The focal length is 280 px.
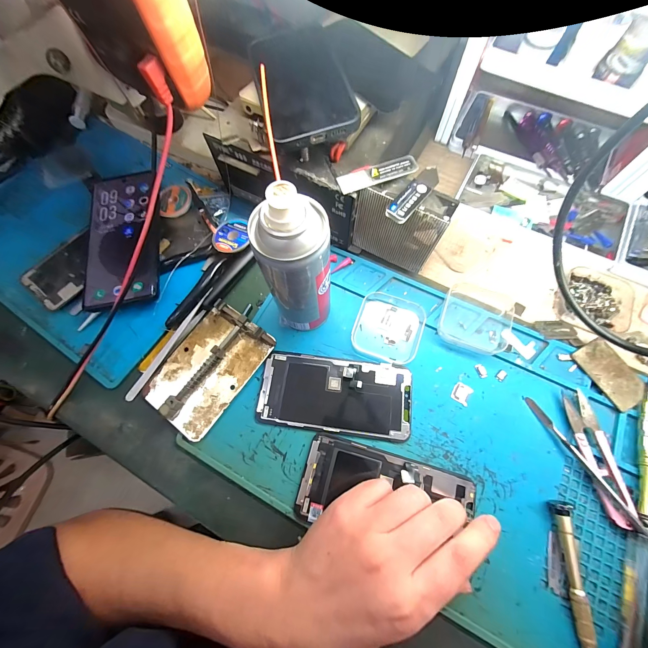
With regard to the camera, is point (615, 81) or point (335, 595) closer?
point (335, 595)

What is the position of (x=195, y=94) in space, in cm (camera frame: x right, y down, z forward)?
(-9.2, -16.4, 20.3)

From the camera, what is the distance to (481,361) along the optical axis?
0.892 feet

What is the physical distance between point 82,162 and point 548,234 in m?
0.57

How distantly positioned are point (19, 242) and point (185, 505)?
1.219 feet

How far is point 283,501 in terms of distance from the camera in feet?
0.78

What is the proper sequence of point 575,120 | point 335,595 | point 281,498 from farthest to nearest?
point 575,120 > point 281,498 > point 335,595

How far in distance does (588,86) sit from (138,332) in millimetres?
517

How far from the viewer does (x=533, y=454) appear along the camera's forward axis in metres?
0.24

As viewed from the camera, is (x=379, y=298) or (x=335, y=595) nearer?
(x=335, y=595)

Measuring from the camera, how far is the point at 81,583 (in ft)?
0.68

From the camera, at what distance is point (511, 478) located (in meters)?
0.24

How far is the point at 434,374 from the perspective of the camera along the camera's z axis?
271mm

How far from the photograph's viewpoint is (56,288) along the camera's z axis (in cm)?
30.4

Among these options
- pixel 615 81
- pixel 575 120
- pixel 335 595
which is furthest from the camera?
pixel 575 120

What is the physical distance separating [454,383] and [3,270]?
508mm

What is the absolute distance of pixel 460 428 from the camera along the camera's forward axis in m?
0.25

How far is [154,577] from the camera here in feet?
0.69

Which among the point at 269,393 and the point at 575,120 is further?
the point at 575,120

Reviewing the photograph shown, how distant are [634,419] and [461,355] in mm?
148

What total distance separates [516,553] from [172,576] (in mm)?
260

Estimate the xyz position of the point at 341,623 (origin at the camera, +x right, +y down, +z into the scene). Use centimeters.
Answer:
(1.1, 17.9, 16.9)

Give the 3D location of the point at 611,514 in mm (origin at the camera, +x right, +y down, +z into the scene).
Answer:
(226, 149, 223)
